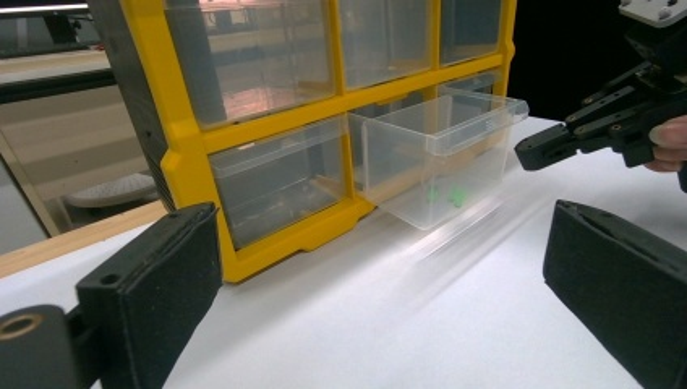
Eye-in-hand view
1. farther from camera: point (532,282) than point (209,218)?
yes
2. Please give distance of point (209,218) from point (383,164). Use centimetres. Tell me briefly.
Approximately 20.8 cm.
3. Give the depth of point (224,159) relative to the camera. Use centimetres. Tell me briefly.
About 23.3 cm.
